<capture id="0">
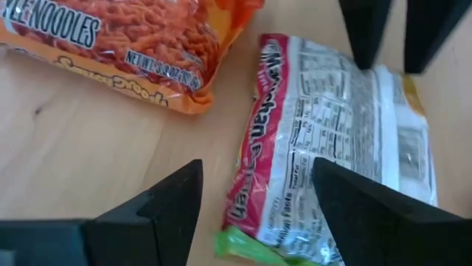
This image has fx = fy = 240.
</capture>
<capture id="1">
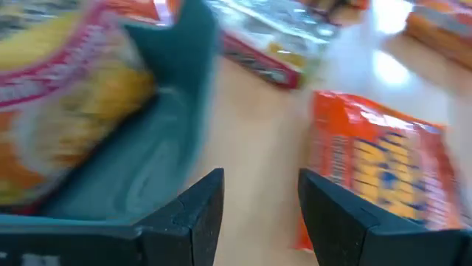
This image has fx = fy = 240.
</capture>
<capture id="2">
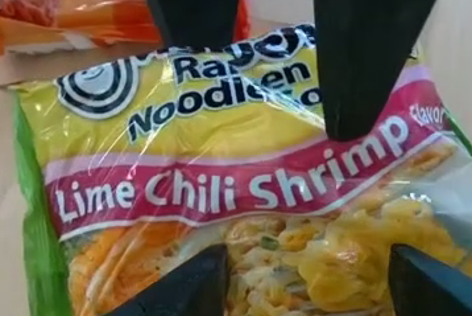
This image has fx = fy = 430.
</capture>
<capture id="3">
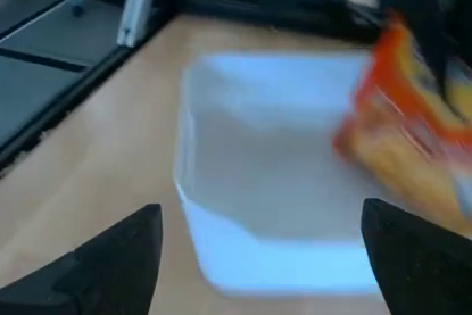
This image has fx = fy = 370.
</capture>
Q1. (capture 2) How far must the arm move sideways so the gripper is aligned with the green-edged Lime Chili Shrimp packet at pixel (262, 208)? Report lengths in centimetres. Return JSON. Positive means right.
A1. {"right_cm": -1.1}

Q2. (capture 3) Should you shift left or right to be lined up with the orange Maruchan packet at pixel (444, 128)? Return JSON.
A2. {"estimate": "right"}

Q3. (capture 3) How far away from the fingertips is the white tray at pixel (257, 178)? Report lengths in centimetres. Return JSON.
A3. {"estimate_cm": 17.1}

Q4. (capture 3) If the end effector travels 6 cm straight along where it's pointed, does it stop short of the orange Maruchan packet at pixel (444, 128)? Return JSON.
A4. {"estimate": true}

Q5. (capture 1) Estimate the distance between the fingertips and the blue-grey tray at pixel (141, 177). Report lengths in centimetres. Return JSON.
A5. {"estimate_cm": 10.2}

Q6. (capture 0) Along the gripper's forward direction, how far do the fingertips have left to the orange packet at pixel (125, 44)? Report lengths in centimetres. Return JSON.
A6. {"estimate_cm": 2.1}

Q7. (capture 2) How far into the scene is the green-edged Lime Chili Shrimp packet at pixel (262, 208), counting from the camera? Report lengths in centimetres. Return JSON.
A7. {"estimate_cm": 11.8}

